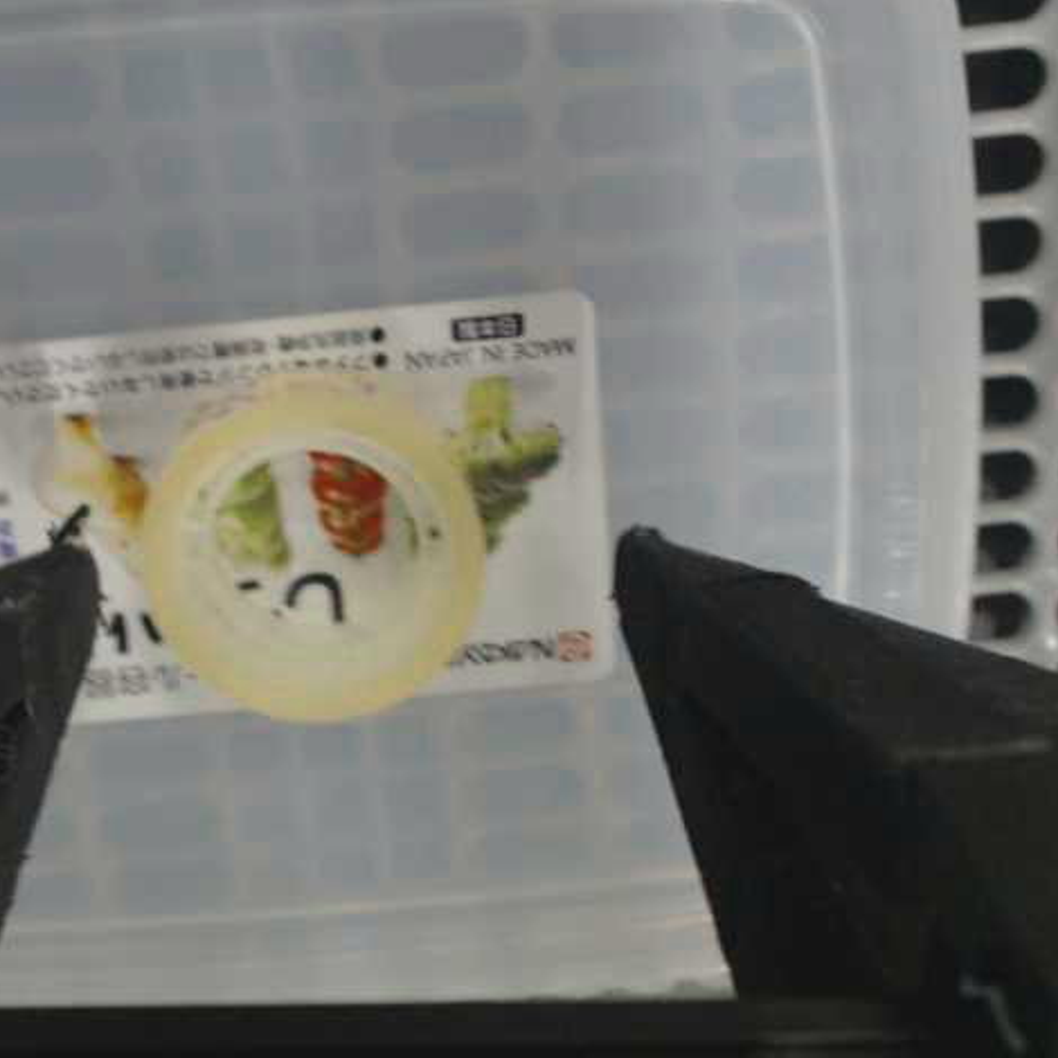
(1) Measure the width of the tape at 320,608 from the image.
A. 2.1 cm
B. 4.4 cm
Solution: B.
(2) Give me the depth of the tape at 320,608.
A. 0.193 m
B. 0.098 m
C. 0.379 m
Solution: A.
